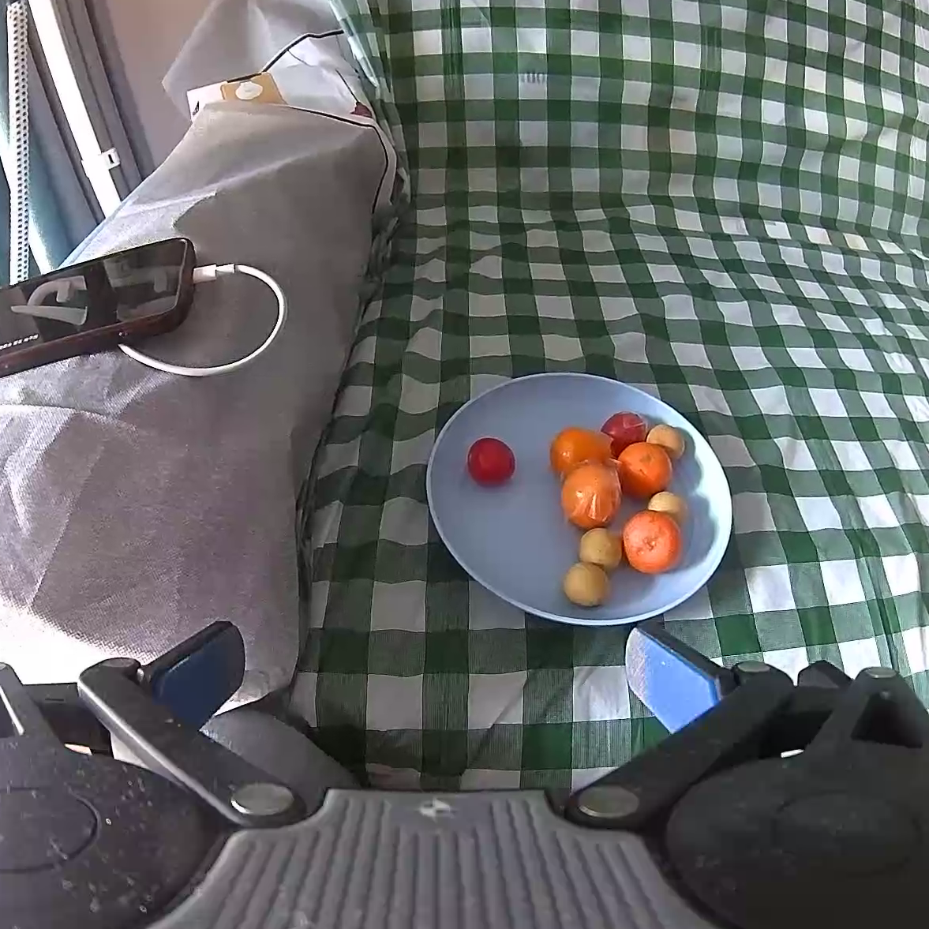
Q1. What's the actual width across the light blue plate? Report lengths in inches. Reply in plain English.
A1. 7.4 inches or so.

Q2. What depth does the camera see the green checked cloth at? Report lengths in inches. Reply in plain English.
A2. Close to 22.1 inches.

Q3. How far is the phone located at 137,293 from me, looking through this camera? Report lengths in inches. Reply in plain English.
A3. It's 10.0 inches away.

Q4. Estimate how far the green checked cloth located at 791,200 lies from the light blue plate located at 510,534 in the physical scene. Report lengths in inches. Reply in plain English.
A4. That's roughly 22.9 inches.

